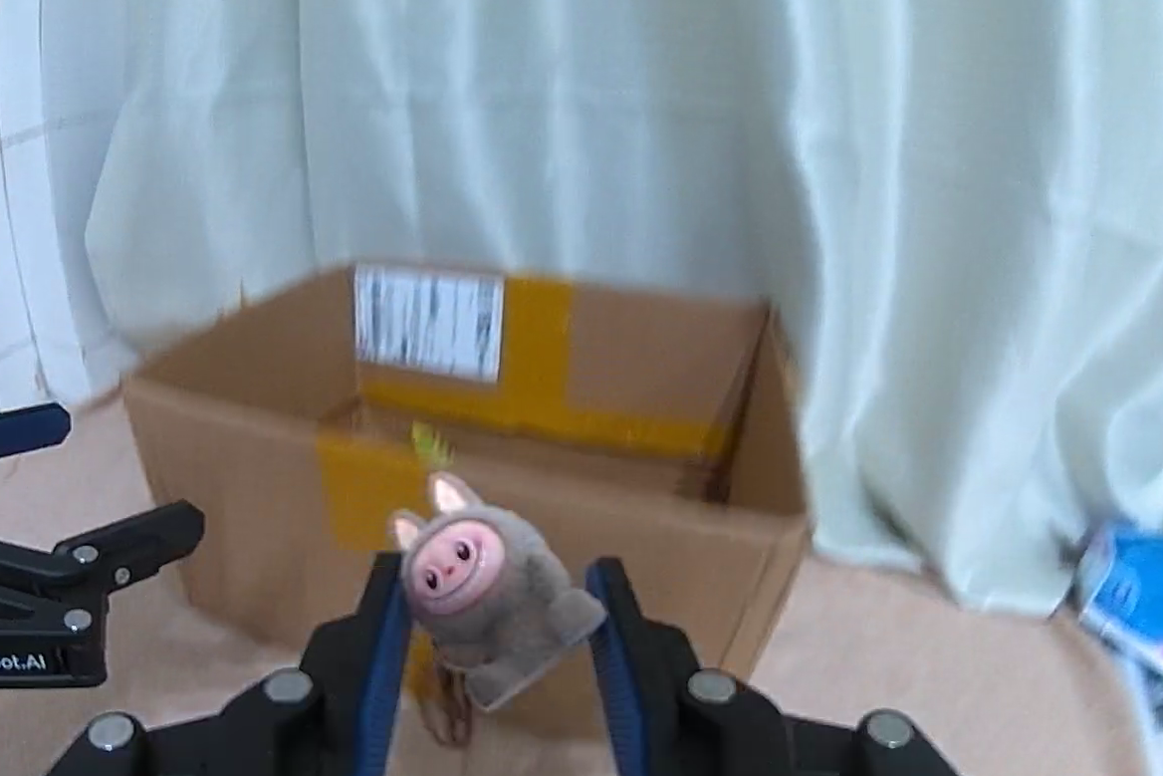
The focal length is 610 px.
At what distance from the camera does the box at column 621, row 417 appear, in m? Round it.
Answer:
0.46 meters
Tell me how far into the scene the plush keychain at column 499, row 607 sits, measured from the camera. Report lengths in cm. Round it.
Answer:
10 centimeters
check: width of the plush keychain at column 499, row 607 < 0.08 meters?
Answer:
yes
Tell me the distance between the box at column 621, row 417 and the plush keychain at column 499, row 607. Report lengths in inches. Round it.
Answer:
14 inches
